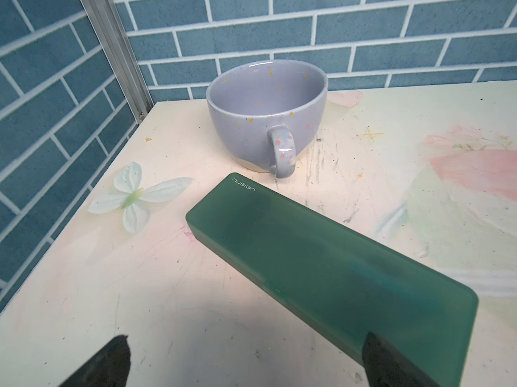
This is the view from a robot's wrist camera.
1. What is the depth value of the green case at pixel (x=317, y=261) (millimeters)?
Approx. 176 millimeters.
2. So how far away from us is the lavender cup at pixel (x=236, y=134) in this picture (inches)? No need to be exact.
Approx. 9 inches.
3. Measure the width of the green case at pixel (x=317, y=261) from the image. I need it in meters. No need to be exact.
Approx. 0.07 meters.
